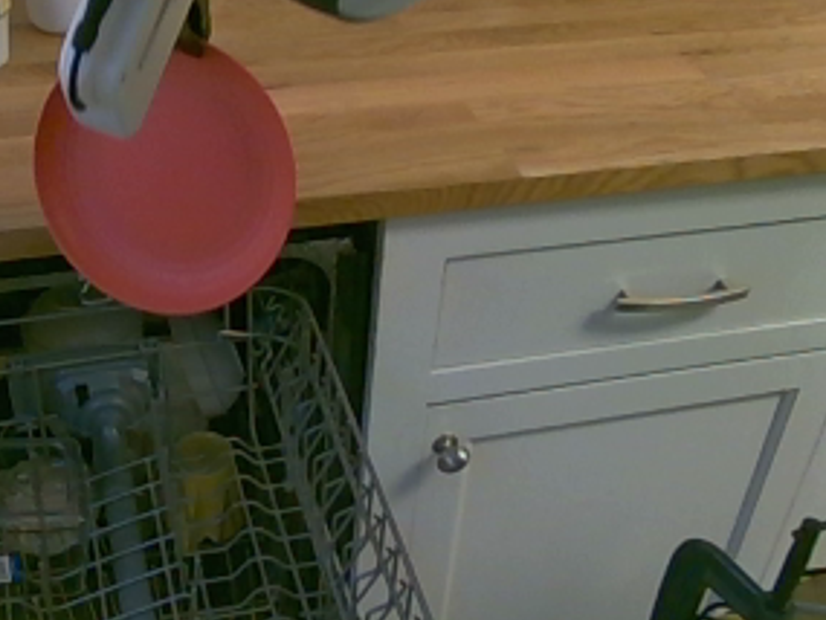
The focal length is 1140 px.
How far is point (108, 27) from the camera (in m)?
0.593
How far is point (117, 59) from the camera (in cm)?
59.1
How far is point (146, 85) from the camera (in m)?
0.645
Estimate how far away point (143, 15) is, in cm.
59.8
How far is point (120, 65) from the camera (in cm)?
59.4
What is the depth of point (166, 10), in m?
0.630
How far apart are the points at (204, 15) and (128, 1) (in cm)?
14.0
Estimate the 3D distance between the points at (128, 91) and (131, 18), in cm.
4.2
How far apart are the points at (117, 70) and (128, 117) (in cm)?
4.6
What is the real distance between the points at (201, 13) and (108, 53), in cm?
14.6
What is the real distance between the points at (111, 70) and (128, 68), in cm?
1.6
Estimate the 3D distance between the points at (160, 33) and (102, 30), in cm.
5.3
